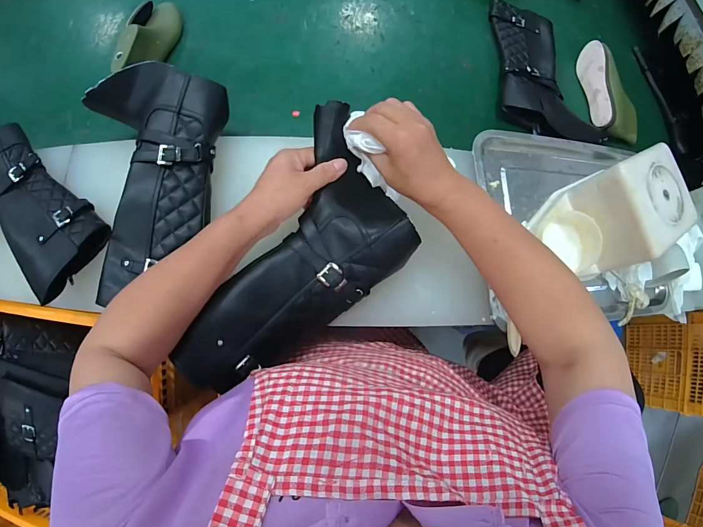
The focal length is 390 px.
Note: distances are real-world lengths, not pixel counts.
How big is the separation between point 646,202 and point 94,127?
0.829m

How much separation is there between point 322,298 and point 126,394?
0.240 meters

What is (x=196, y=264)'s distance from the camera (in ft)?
1.106

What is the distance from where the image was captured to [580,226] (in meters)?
0.461

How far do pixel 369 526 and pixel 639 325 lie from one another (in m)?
1.691

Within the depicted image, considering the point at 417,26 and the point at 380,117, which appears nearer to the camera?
the point at 380,117

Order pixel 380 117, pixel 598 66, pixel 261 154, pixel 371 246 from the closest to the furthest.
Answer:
pixel 380 117 < pixel 371 246 < pixel 261 154 < pixel 598 66

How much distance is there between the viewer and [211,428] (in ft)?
0.899

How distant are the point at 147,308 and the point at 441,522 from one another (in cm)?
29.1

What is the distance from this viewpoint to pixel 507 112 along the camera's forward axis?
23.38 inches

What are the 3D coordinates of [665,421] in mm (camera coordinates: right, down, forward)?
(1670, 865, 1415)

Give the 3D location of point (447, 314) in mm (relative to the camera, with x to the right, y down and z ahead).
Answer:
(126, 67, 494)

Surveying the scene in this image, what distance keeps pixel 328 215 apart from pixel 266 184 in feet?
0.249

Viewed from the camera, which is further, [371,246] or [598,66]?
[598,66]

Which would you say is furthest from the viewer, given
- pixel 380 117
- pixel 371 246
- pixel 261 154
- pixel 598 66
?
pixel 598 66

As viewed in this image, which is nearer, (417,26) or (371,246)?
(371,246)

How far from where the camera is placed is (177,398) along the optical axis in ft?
1.924

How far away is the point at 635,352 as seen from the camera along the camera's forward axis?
1.329m

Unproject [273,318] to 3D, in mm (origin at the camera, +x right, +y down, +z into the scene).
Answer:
(-84, 60, 407)

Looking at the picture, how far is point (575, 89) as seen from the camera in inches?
25.45

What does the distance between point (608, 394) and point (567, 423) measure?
4.3 cm

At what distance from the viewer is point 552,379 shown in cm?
31.9

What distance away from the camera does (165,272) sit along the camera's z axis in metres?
0.324
